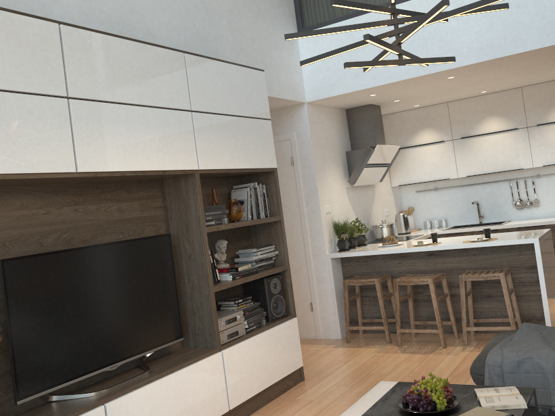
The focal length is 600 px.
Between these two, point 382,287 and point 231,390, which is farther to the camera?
point 382,287

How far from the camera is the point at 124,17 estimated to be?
396cm

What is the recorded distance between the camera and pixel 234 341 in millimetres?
4064

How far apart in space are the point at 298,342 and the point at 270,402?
56 cm

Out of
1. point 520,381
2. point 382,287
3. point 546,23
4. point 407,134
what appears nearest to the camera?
point 520,381

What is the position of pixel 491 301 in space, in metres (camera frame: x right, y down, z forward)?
(1.93, 0.84, 5.49)

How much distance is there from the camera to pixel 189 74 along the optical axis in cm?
393

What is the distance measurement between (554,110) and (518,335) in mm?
4093

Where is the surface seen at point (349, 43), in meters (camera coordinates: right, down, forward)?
(0.70, -1.59, 5.77)

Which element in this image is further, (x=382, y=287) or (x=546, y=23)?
(x=382, y=287)

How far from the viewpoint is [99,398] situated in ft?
10.2

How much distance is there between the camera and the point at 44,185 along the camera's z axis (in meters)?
3.27

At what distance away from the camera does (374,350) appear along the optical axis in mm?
5450

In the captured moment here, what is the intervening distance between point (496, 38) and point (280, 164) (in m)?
2.39

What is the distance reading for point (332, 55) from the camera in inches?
123

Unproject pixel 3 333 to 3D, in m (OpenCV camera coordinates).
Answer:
(-1.36, 0.62, 2.98)

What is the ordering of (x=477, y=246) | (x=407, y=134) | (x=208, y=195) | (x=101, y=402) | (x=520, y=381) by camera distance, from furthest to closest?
(x=407, y=134)
(x=477, y=246)
(x=208, y=195)
(x=520, y=381)
(x=101, y=402)

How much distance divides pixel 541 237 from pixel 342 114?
2571mm

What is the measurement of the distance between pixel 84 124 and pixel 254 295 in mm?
2066

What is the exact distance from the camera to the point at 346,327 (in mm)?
5828

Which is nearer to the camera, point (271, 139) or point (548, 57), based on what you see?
point (271, 139)

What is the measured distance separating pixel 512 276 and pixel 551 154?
7.09ft

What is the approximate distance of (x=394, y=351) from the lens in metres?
5.31
